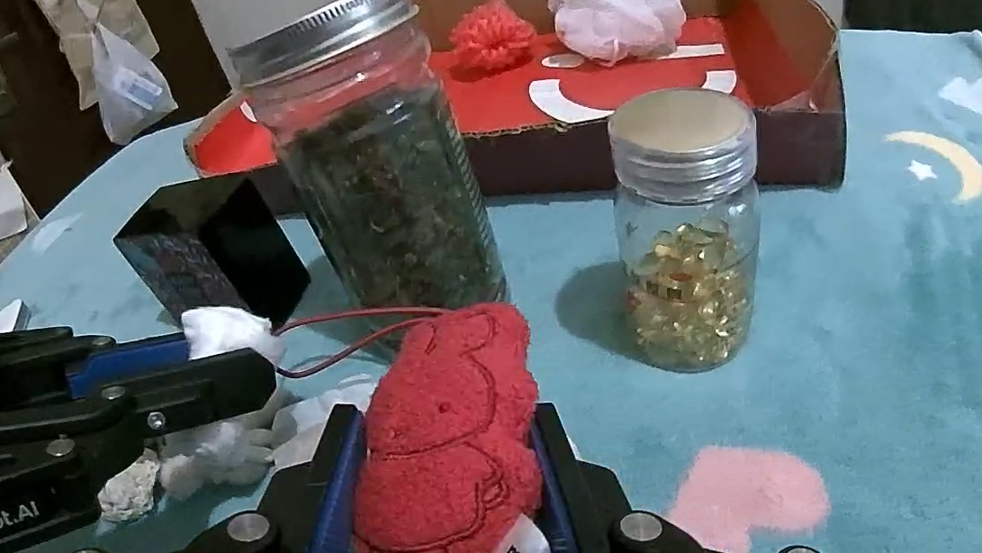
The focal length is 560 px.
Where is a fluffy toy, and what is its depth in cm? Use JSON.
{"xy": [491, 40], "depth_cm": 36.5}
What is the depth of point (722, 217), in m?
0.127
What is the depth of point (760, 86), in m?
0.264
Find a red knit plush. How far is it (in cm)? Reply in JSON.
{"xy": [451, 466], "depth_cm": 9.3}
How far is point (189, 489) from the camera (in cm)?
17.8
